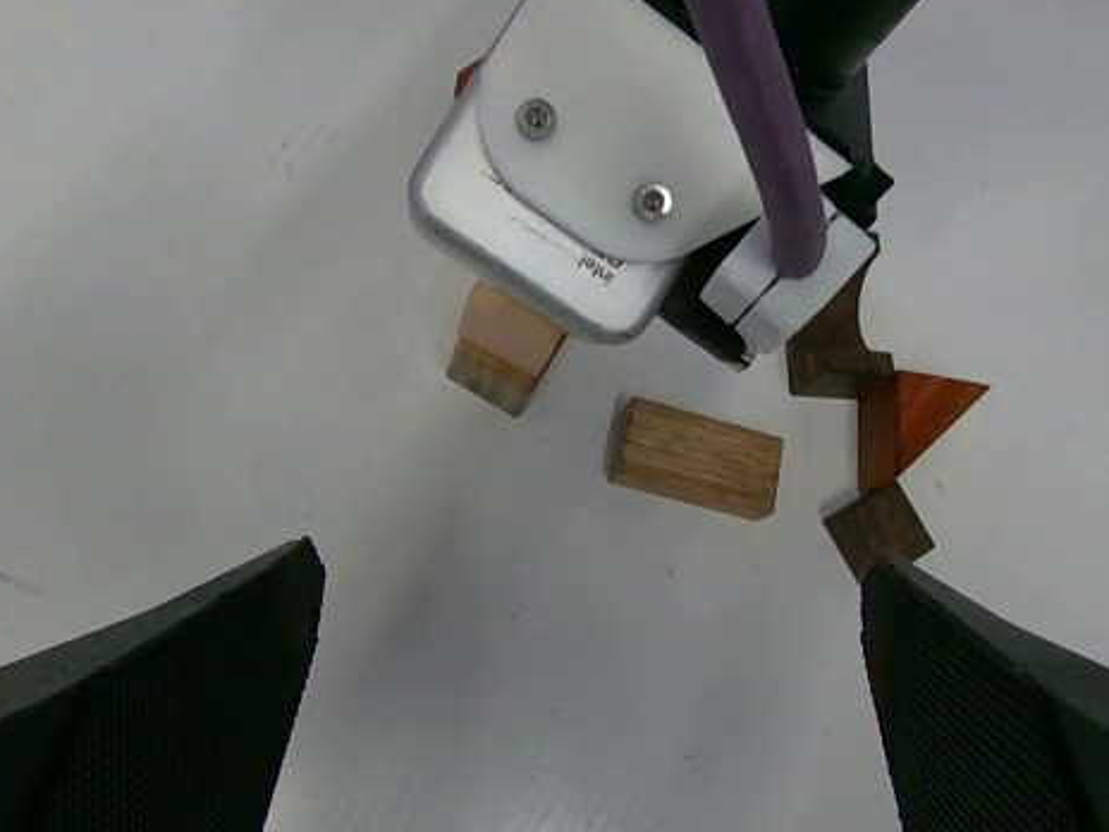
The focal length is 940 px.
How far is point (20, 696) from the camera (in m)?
0.086
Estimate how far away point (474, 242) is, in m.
0.134
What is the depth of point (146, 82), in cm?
32.5
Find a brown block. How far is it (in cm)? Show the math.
Pixel: (682, 455)
Edge pixels: (616, 437), (777, 483)
Size in the image = sqrt((777 - 616)**2 + (483 - 437)**2) = 167 px
True size ~ 6.1 cm
Distance = focal length * true size / size in the image = 940 * 6.1 / 167 = 34.3 cm
